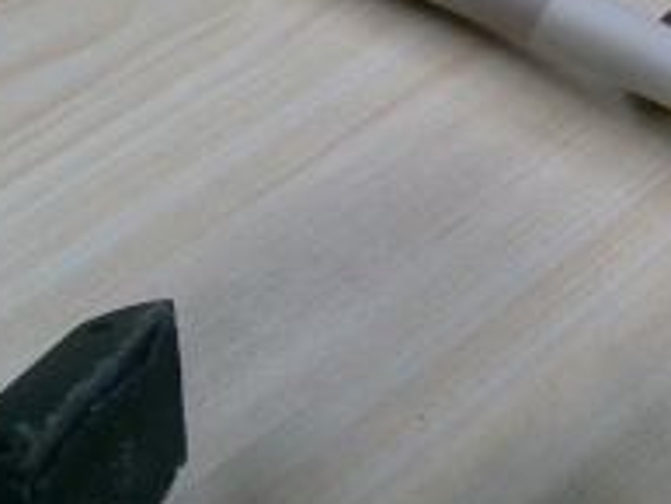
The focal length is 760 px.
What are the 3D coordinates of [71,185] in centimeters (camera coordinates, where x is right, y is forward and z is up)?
(-4.8, 14.4, 1.2)

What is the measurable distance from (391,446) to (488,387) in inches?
0.76

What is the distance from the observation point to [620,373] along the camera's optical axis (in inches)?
4.92

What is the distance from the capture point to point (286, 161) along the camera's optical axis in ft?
0.480

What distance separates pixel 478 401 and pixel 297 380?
30 mm

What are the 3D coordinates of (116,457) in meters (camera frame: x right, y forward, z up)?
(-0.022, 0.077, -0.021)

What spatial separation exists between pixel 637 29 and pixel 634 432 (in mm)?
73

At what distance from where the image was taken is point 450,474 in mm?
118

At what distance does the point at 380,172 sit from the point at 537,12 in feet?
0.138

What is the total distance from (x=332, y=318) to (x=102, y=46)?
0.075m

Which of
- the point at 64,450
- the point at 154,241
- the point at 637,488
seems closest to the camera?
the point at 64,450

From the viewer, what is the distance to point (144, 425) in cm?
8.2

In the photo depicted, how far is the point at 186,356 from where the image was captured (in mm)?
129

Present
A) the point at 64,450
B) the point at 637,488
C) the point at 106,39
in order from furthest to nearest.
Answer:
the point at 106,39, the point at 637,488, the point at 64,450

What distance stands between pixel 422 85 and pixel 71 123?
68 millimetres

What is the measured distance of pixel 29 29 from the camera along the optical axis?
162mm

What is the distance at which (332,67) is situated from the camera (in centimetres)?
15.7

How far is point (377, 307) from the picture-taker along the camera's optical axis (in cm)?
13.2

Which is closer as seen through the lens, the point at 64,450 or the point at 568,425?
the point at 64,450

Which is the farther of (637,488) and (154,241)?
(154,241)

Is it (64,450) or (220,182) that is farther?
(220,182)

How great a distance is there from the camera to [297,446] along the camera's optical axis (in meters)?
0.121

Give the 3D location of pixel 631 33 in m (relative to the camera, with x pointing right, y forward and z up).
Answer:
(0.055, 0.137, 0.040)
